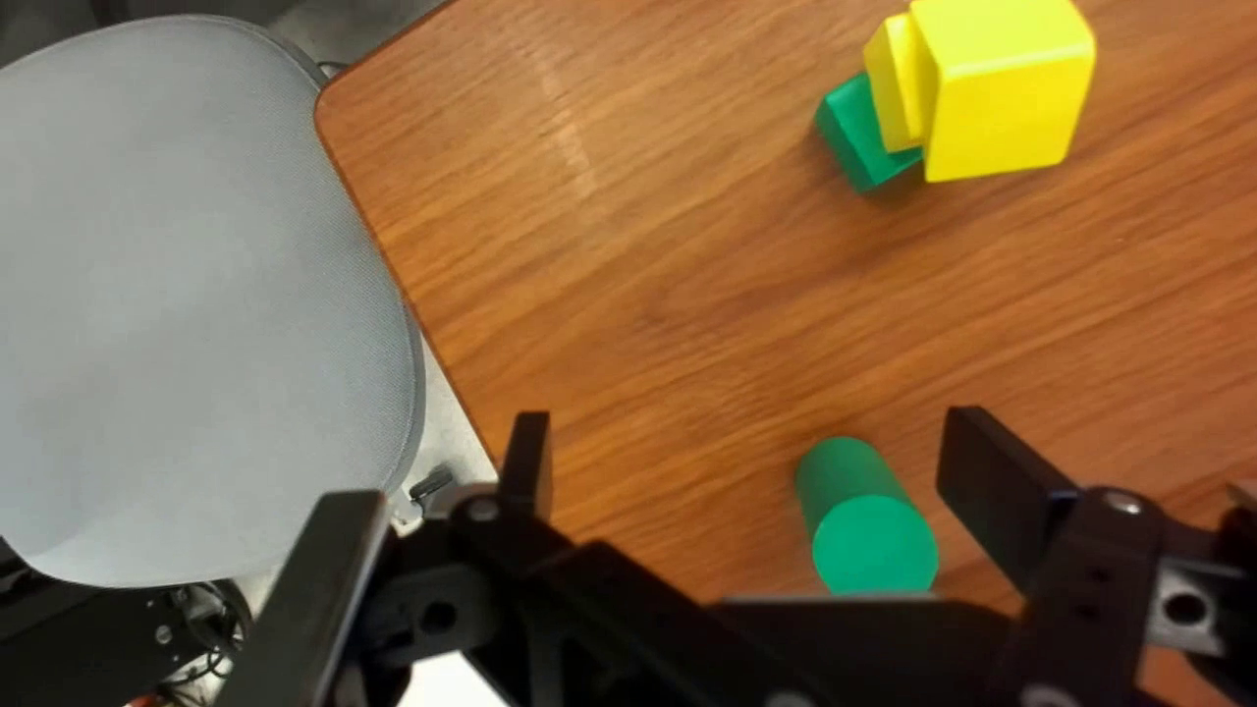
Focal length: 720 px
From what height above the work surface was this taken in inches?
9.2
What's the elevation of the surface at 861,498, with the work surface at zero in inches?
2.4
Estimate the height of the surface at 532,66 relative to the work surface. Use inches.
0.0
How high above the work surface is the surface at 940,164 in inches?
2.4
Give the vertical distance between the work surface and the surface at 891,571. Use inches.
2.5
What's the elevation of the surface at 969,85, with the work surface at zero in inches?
3.0
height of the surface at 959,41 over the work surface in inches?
2.9
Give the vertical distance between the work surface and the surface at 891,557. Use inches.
2.4
